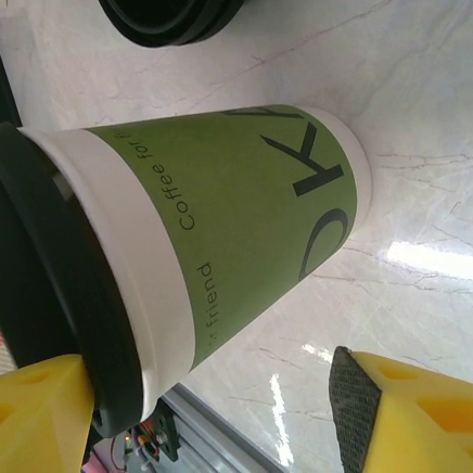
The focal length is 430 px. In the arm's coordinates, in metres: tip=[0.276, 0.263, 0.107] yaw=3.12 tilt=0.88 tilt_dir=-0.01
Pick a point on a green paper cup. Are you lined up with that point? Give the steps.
Green paper cup: pixel (233, 213)
Where the gripper would land if lowered vertically: (430, 230)
Error right in the image ≈ -0.020 m
Error up in the image ≈ 0.024 m
Image right, in the arm's axes = (cos(yaw), sin(yaw)) = (cos(3.12), sin(3.12)) = (-1.000, 0.022)
Image up, in the arm's axes = (-sin(yaw), cos(yaw)) = (-0.022, -1.000)
Move = error right * image right + error up * image up = -0.020 * (-1.000, 0.022) + 0.024 * (-0.022, -1.000) = (0.019, -0.024) m
Goal = tip + move = (0.276, 0.263) + (0.019, -0.024) = (0.295, 0.239) m
Distance to move = sqrt(0.019^2 + (-0.024)^2) = 0.031 m
Lined up (within 0.02 m)? 0.031 >= 0.02, so no
